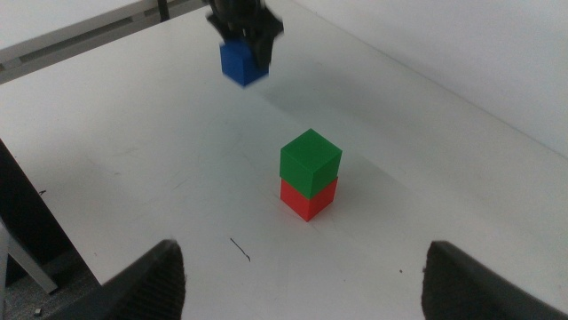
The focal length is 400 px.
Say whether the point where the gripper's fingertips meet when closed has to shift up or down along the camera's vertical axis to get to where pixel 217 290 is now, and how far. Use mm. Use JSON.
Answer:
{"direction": "down", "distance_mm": 116}

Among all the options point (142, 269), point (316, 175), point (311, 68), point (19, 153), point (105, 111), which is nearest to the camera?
point (142, 269)

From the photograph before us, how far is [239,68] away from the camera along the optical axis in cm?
57.1

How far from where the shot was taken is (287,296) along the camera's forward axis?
1.482 ft

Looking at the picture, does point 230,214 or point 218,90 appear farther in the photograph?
point 218,90

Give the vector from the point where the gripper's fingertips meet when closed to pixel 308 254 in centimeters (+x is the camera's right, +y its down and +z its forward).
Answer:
(2.3, 8.4, 36.7)

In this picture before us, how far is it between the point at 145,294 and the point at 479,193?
570 mm

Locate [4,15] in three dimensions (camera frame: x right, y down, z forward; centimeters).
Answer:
(-53.9, -27.6, 77.3)

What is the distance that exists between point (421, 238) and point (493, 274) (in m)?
0.441

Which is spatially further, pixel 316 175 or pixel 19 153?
pixel 19 153

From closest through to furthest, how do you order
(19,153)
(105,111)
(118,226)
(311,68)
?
(118,226) < (19,153) < (105,111) < (311,68)

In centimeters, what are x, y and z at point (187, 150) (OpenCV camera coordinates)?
(-14.1, -1.2, 58.7)

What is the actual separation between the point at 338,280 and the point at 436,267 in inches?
14.69

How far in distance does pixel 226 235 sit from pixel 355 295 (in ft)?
0.554

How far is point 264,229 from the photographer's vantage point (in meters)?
0.506

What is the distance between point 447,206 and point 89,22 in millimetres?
730

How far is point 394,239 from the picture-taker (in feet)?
1.657

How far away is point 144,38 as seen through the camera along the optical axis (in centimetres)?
76.7

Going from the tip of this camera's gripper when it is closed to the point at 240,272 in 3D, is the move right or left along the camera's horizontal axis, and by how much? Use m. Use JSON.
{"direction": "left", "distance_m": 0.058}

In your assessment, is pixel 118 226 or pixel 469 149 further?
pixel 469 149

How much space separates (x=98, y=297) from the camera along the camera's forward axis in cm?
8.2

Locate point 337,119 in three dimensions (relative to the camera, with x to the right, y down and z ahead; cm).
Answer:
(8.6, -6.3, 64.5)

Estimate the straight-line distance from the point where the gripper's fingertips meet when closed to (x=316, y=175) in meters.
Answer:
0.329

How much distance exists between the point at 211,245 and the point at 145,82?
0.338m

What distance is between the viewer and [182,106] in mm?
647

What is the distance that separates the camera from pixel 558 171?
1.987ft

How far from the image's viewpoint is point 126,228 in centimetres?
50.1
